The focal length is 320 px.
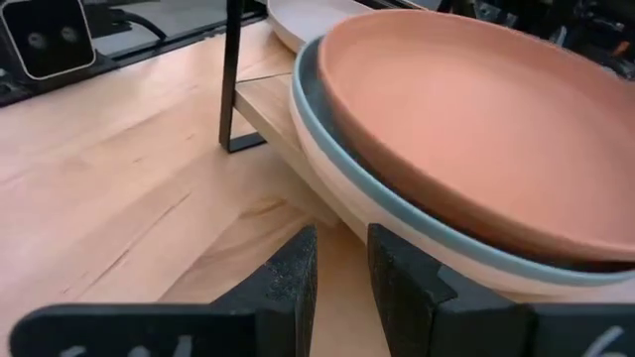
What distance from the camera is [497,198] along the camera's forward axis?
0.141 m

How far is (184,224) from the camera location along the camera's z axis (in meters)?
0.160

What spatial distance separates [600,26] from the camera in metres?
0.396

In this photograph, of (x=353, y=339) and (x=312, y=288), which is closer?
(x=312, y=288)

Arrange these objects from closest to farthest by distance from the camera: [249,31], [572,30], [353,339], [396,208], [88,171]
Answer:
[396,208]
[353,339]
[88,171]
[249,31]
[572,30]

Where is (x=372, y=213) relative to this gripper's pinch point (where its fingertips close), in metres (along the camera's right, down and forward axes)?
(0.009, -0.007, 0.006)

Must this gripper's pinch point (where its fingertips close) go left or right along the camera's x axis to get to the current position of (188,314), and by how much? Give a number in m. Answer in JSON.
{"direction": "left", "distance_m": 0.024}

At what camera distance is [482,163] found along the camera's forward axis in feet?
0.517

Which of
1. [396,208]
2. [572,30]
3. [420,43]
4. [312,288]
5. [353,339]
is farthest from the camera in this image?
[572,30]

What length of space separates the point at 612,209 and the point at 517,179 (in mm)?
42

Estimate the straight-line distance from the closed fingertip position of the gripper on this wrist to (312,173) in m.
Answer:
0.046

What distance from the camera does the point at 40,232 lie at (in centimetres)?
13.9

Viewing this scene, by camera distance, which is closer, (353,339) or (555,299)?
(555,299)

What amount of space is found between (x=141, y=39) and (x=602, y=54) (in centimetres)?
53.5

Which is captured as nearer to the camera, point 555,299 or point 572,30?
point 555,299

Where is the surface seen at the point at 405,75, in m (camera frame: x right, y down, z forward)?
(0.053, -0.062, 0.189)

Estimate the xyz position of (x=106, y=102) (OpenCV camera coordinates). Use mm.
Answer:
(-136, -51, 206)

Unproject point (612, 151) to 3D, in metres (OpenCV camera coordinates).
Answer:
(0.158, -0.016, 0.169)

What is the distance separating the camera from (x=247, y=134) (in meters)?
0.217

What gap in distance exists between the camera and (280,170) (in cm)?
20.5

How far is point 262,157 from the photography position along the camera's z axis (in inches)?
8.23

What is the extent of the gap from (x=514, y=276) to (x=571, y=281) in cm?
1.9

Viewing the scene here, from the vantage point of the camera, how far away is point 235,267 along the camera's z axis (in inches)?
5.96

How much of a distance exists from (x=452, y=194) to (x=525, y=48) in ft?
0.544

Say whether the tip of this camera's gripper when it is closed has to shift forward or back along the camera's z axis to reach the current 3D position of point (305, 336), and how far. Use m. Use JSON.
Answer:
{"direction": "back", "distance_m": 0.034}

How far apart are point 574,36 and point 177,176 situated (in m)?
0.514

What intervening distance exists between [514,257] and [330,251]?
91 millimetres
